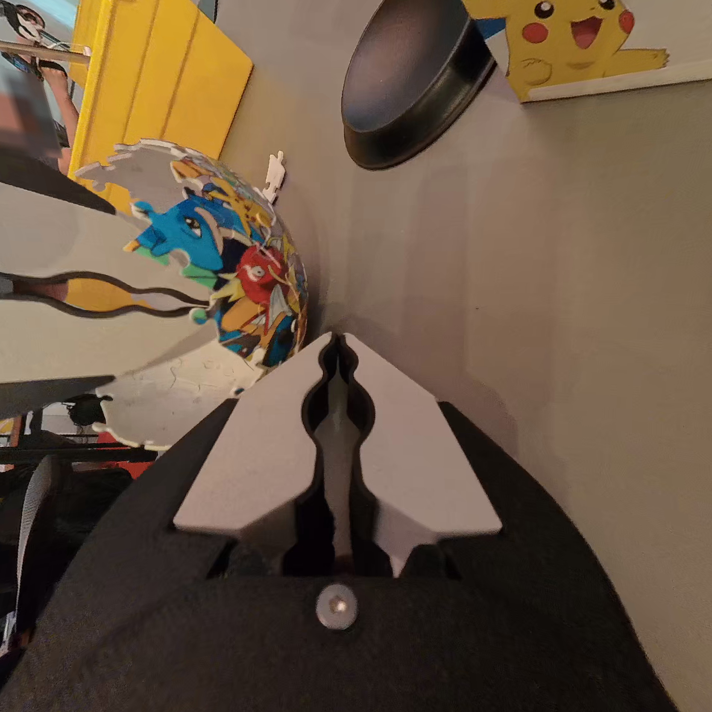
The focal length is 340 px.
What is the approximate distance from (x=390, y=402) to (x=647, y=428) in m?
0.062

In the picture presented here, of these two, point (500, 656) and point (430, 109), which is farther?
point (430, 109)

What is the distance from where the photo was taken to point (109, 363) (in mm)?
119

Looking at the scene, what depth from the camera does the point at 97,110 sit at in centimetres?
26.3

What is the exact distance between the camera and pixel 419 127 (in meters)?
0.150

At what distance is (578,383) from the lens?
10.0 centimetres

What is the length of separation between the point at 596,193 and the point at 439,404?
0.251 ft

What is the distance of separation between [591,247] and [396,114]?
0.100m

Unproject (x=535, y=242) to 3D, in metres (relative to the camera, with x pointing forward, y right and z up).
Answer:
(0.115, 0.056, 0.035)

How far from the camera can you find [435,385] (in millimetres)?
131

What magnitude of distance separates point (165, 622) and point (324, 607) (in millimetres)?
22

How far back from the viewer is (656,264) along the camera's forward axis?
0.093 meters

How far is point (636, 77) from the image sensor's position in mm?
99

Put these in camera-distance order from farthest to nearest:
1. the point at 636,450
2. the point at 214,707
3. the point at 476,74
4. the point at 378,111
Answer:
1. the point at 378,111
2. the point at 476,74
3. the point at 636,450
4. the point at 214,707

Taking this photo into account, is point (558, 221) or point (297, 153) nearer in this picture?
point (558, 221)

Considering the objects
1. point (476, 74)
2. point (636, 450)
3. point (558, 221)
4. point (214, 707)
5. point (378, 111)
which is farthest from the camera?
point (378, 111)

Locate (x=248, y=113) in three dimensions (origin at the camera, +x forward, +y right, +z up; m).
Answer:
(0.300, -0.094, 0.207)

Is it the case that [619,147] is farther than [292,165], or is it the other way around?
[292,165]

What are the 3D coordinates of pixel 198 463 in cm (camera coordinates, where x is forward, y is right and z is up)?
(7.3, -3.5, -2.4)

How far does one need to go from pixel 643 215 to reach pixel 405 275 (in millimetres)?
76

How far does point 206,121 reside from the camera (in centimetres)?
31.0

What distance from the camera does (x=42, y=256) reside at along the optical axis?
0.346ft

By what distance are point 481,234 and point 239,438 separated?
0.108 meters
